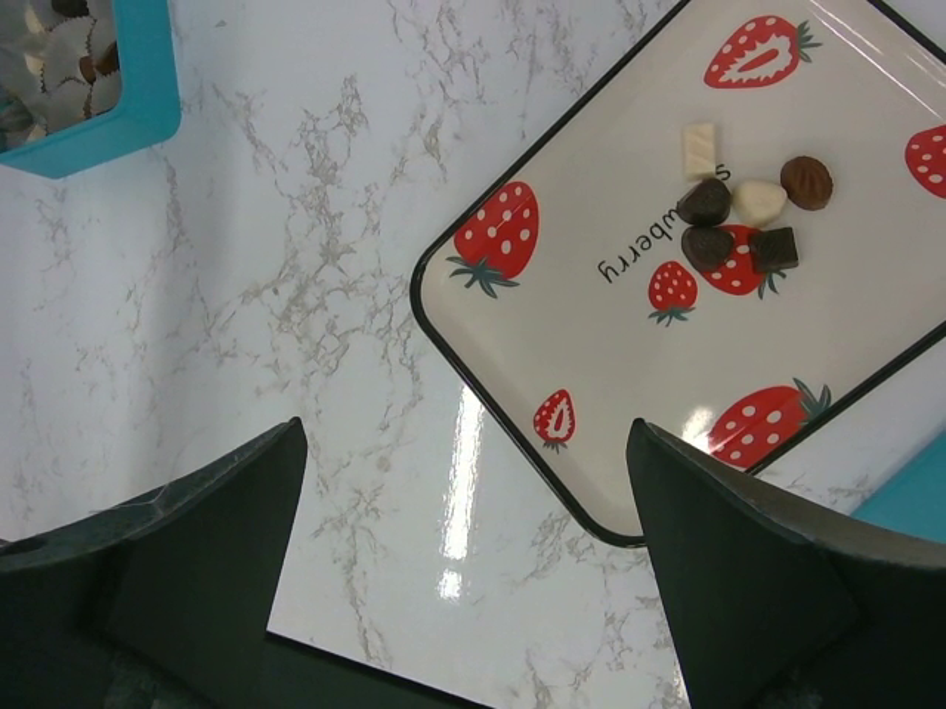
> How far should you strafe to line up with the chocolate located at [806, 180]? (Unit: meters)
0.214 right
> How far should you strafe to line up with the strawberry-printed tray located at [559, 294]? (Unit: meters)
0.068 right
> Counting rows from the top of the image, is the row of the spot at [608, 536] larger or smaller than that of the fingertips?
larger
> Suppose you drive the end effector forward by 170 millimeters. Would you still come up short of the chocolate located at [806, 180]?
yes
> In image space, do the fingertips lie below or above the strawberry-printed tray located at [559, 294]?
below
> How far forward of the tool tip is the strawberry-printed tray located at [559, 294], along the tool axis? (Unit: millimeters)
225
